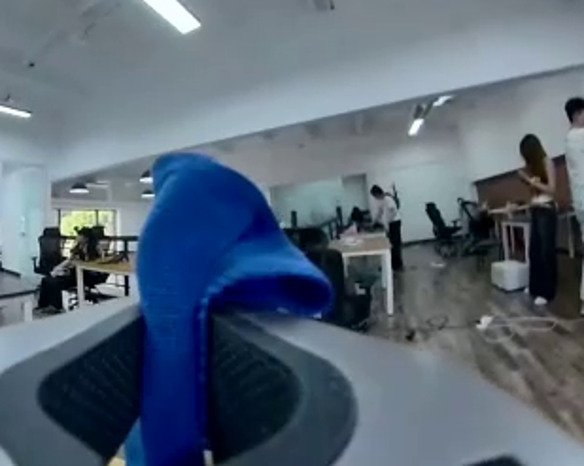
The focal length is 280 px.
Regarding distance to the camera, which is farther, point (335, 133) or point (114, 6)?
point (335, 133)

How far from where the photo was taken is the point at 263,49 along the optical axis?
310.1 cm

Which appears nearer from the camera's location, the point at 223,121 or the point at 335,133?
the point at 223,121

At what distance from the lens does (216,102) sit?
329.8 centimetres

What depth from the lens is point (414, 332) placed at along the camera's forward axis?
286.9cm

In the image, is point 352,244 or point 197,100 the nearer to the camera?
point 197,100

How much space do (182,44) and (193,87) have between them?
0.709m

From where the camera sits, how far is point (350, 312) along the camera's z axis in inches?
85.98

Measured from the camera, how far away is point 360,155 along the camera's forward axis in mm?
5324

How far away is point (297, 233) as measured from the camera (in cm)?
206.2

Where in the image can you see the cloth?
(197, 259)

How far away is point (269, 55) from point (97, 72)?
288.5cm

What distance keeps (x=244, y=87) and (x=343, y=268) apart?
2.449 m

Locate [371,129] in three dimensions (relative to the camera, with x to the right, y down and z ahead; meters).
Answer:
(1.545, -1.832, 5.302)

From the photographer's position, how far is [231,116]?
3.266 metres

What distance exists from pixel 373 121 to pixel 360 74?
2543 millimetres

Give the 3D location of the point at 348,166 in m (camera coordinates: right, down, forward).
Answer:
(1.063, -1.161, 5.370)

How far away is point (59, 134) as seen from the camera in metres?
3.934
